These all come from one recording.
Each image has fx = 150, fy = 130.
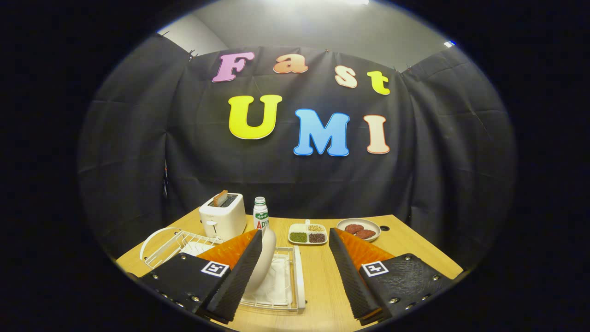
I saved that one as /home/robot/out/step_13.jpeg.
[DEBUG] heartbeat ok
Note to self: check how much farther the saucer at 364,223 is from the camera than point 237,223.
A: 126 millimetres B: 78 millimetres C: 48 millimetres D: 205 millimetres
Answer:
A
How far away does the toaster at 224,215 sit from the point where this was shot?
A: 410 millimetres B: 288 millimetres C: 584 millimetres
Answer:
A
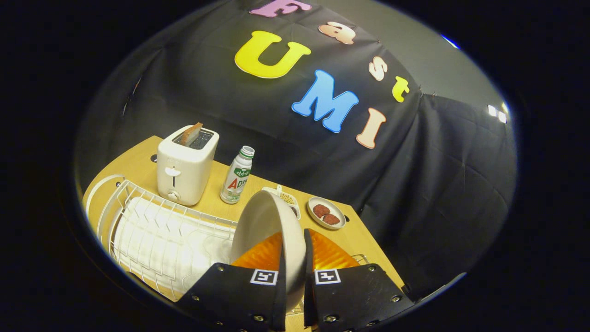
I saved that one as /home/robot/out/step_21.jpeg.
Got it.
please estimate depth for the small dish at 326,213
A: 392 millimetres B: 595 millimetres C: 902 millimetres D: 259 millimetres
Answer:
B
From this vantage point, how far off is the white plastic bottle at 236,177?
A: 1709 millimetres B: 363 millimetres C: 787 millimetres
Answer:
B
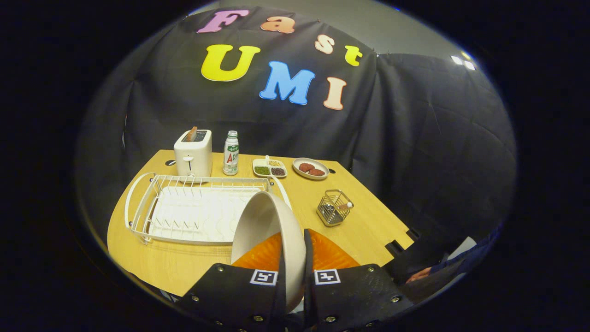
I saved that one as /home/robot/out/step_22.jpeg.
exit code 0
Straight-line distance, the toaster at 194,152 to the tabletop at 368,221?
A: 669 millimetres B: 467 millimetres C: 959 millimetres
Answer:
A
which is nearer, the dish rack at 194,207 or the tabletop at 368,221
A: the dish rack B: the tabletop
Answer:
A
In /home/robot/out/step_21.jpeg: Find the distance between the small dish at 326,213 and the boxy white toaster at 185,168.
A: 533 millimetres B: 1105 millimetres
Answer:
A
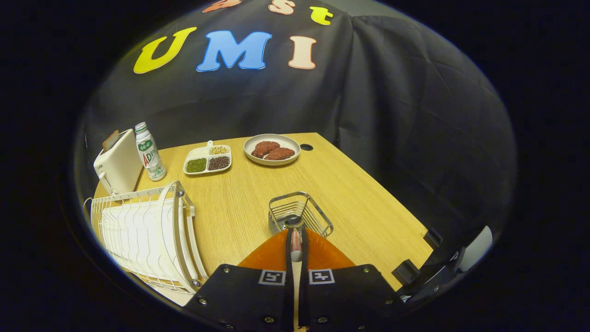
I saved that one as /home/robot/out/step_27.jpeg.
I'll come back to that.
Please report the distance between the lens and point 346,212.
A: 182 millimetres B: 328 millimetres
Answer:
B
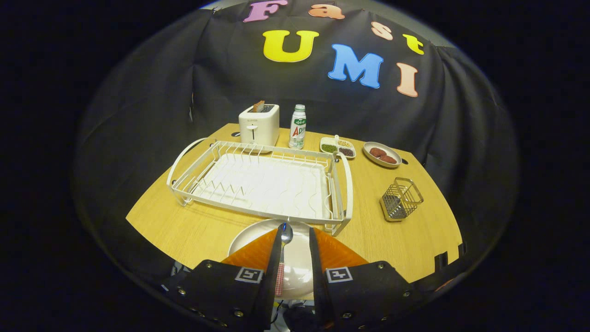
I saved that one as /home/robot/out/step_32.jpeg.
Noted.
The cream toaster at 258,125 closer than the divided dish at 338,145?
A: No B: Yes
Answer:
B
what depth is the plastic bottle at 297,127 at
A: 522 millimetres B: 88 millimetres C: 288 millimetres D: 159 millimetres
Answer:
A
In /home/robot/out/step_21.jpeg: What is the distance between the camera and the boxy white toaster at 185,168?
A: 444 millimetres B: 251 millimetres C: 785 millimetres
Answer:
B
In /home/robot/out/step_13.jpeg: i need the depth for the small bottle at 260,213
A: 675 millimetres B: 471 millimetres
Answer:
B
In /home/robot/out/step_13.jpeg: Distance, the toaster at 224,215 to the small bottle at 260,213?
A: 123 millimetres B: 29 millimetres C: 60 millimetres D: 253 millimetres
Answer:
A
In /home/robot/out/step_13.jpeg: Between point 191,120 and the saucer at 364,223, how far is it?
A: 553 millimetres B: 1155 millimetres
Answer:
B
